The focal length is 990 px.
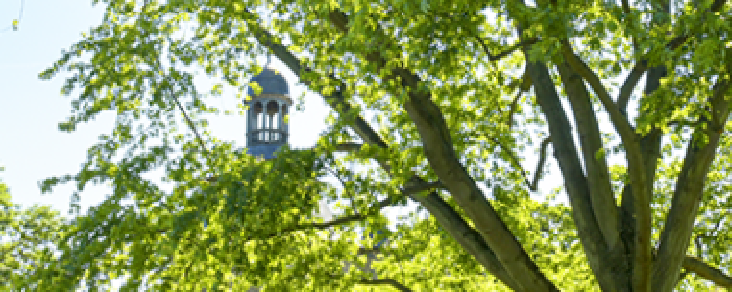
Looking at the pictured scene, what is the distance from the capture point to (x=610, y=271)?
1221 cm

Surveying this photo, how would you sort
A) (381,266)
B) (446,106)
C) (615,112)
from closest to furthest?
(615,112), (446,106), (381,266)

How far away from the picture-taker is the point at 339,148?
13514 mm

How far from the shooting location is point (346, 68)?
40.0 feet

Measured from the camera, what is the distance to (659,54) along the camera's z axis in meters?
9.42

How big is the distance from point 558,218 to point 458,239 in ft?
17.5

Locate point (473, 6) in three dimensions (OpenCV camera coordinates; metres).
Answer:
(1.07, -1.38, 10.02)

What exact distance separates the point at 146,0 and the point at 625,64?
6.48 m

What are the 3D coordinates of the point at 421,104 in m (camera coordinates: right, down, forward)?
(0.69, -0.51, 12.42)

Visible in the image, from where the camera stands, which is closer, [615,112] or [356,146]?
[615,112]

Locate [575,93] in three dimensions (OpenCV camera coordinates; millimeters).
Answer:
(2632, -657, 12542)

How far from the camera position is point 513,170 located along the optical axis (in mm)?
16198

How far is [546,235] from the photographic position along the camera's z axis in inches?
700

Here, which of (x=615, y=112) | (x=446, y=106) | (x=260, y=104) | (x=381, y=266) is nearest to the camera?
(x=615, y=112)

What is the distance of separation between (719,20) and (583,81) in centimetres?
384

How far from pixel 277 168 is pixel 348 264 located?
485cm

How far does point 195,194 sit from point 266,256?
1675mm

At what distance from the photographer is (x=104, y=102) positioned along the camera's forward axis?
43.7 feet

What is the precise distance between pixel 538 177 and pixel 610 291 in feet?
13.3

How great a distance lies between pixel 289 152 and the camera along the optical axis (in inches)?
460

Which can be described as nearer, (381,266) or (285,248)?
(285,248)

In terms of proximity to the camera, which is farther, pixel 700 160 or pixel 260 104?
pixel 260 104

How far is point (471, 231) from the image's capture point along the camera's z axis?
1290cm
